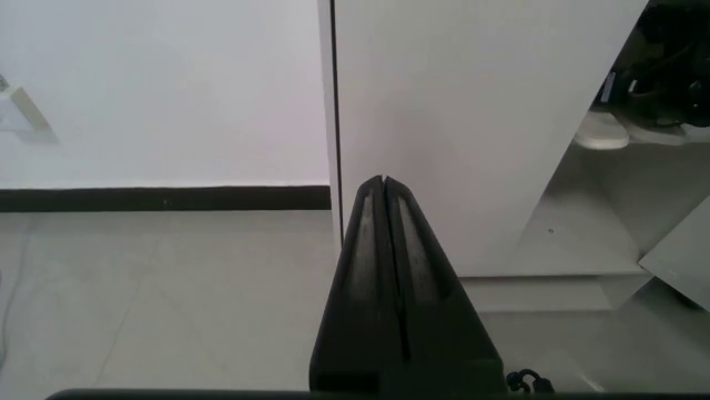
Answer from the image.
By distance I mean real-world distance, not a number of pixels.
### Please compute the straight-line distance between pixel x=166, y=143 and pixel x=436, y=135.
It comes to 50.2cm.

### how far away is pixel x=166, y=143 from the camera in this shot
Around 62.7cm.

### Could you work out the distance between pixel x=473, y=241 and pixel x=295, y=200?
The distance is about 38.0cm.

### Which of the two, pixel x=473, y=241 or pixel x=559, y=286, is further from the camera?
The farther one is pixel x=559, y=286.

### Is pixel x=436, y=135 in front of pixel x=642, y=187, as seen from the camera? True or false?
true

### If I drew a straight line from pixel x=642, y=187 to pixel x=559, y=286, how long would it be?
21.1cm

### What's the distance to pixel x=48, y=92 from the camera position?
Around 55.9cm.

